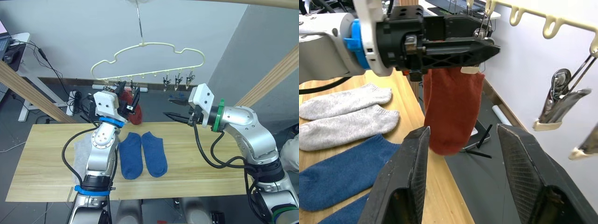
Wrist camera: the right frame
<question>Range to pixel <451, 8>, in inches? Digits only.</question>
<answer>43.3</answer>
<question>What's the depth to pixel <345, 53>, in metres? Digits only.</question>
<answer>0.165</answer>
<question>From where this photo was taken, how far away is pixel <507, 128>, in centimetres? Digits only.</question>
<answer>9.4</answer>
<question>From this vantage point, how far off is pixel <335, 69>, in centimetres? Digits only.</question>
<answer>17.5</answer>
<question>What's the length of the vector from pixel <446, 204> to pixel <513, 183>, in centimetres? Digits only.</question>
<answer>24.2</answer>
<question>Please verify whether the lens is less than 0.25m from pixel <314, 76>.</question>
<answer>yes</answer>
